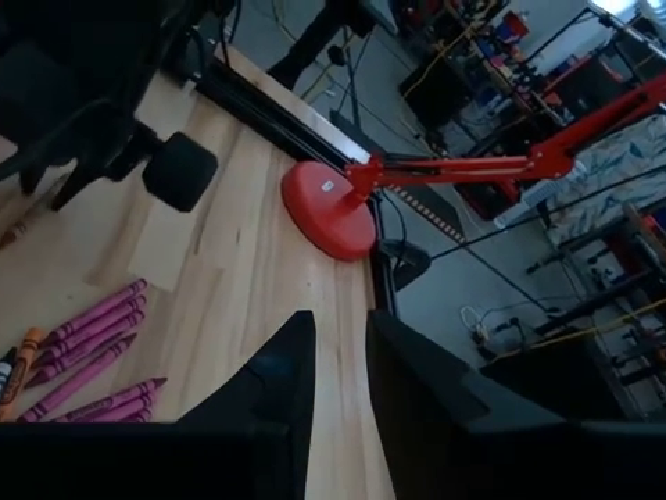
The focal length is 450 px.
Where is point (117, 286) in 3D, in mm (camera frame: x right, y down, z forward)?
(-161, 27, 323)

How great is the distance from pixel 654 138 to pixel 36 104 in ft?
19.047

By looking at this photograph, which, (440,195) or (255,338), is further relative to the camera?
(440,195)

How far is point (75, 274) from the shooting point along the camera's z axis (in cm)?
30.5

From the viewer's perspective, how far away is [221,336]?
1.205 feet

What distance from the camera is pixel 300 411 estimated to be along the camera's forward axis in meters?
0.066

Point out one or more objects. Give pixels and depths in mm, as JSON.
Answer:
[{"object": "crayon", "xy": [22, 222], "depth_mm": 296}]

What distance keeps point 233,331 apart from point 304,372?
0.321 meters

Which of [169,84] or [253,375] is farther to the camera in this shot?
[169,84]

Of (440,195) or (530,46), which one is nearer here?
(440,195)

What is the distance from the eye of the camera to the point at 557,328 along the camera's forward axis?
305.1cm

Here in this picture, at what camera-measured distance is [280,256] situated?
485 millimetres

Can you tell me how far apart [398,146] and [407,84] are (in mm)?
1190

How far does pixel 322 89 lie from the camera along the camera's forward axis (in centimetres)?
325.4

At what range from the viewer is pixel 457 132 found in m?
4.213

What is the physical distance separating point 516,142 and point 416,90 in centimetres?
102.8

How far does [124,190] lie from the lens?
378 millimetres

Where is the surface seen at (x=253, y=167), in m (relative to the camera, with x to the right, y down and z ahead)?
(-0.098, -0.100, 0.543)
